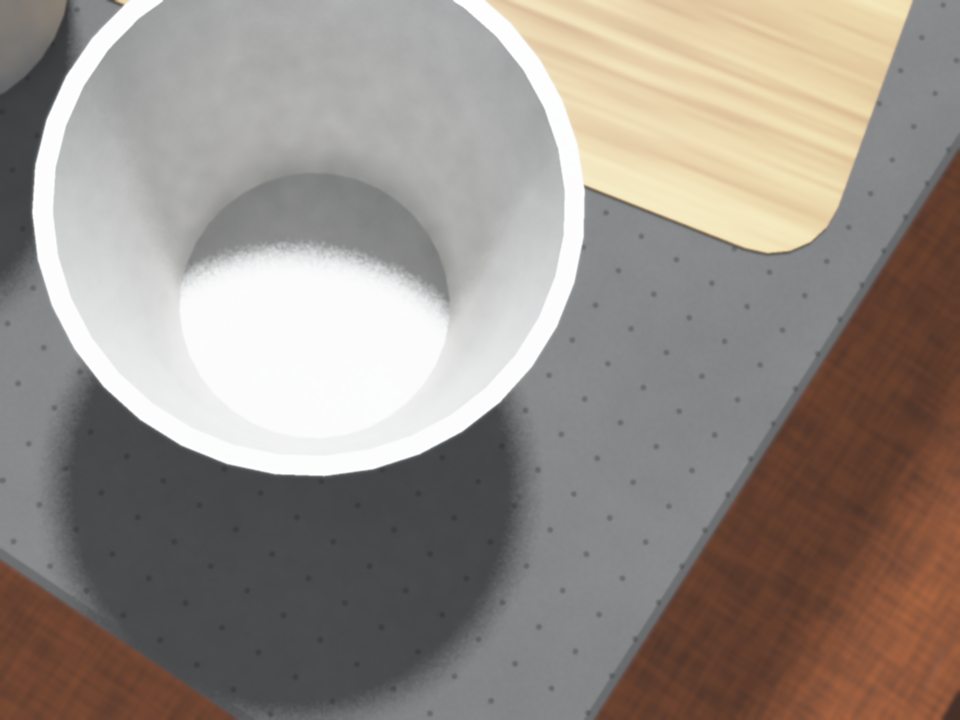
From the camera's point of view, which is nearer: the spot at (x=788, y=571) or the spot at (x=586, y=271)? spot at (x=586, y=271)
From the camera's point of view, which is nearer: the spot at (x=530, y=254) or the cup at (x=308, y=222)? spot at (x=530, y=254)
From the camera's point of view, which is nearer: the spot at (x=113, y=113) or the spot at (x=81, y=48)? spot at (x=113, y=113)
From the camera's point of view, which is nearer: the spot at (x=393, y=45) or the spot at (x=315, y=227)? spot at (x=393, y=45)
